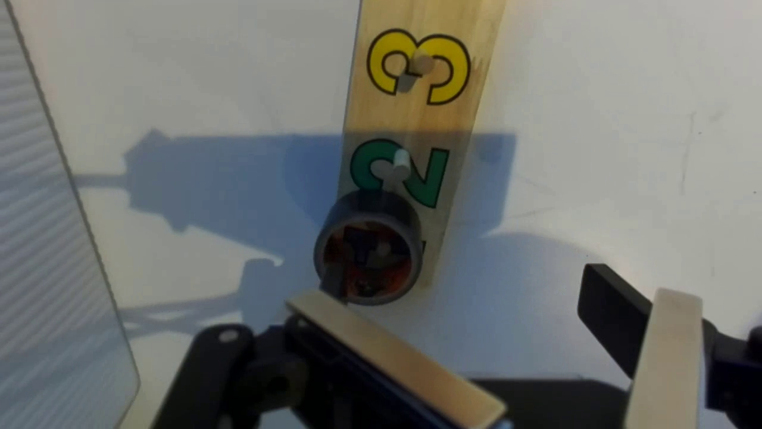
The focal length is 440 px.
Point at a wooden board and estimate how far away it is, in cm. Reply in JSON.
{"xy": [419, 120], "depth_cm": 18.4}
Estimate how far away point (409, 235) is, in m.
0.18
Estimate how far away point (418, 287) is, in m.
0.22
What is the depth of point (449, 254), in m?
0.22
